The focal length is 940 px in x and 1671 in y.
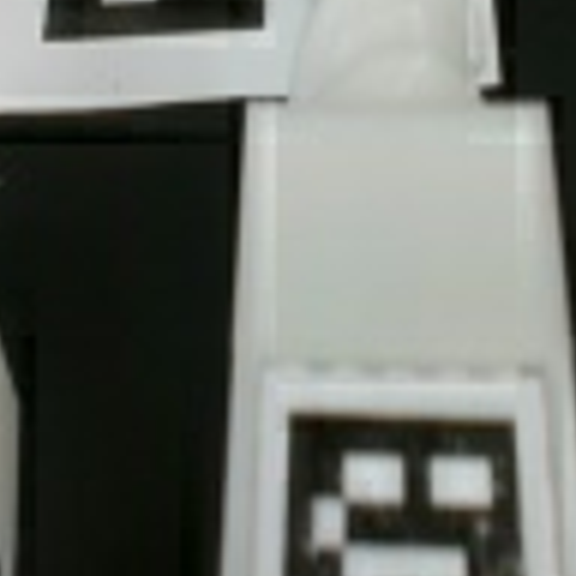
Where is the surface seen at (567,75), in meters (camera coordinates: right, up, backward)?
(0.059, 0.025, -0.197)

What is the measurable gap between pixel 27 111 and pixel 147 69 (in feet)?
0.08

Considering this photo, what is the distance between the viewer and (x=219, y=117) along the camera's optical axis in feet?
0.65

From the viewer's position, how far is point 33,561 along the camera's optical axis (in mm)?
167

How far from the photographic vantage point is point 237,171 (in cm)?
19.3

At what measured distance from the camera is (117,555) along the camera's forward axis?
16.6 cm

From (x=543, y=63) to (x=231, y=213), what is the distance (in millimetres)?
68

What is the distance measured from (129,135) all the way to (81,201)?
0.01 metres

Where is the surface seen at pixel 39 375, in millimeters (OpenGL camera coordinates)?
(-46, -9, -180)

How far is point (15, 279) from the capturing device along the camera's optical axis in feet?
0.61

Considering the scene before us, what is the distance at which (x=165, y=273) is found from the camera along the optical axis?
18.6 centimetres

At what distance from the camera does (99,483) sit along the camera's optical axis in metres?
0.17

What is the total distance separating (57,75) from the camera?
20.4 cm

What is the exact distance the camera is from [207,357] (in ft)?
0.59

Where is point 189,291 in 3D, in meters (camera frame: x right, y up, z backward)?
(-0.019, 0.000, -0.184)
